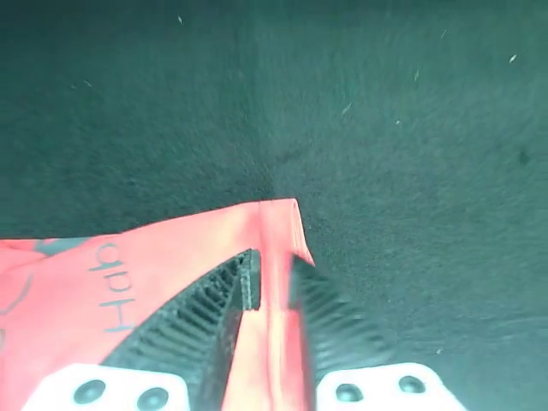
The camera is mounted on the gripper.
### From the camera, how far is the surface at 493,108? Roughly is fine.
Its depth is about 21 cm.

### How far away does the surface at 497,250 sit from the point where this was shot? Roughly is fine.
Close to 22 cm.

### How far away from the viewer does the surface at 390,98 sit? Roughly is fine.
Around 21 cm.

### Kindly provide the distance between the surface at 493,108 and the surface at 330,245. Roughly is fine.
Estimated: 12 cm.

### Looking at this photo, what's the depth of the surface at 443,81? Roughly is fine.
It's 21 cm away.

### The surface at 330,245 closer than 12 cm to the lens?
No

